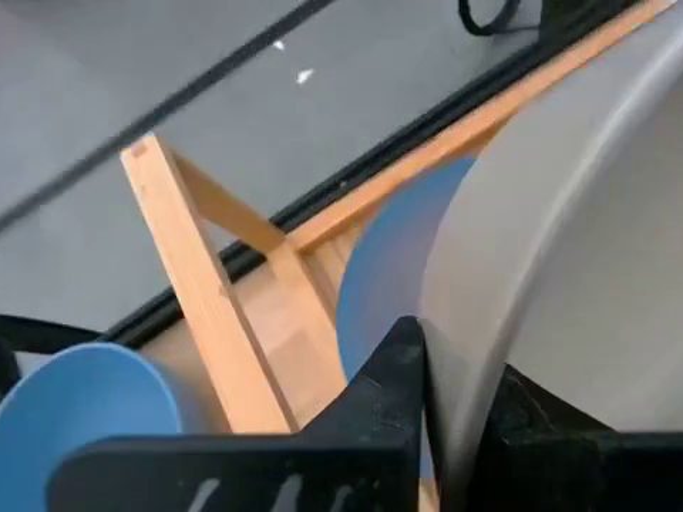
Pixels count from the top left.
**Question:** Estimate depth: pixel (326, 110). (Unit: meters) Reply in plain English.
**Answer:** The scene depth at pixel (326, 110) is 1.41 metres.

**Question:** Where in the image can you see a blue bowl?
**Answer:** (69, 413)

